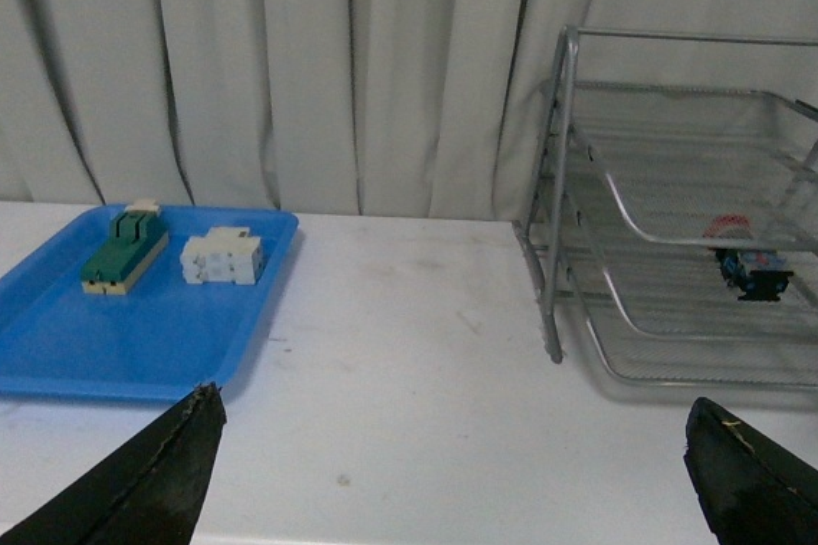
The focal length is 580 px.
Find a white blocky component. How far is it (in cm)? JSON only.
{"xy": [226, 255], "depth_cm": 58.0}
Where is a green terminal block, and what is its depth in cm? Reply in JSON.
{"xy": [121, 262], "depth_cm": 58.3}
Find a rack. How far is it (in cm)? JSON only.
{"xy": [736, 151], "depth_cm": 69.3}
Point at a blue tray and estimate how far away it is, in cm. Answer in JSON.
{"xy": [38, 335], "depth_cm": 53.3}
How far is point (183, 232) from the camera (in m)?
0.69
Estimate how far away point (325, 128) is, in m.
0.69
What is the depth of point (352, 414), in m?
0.46
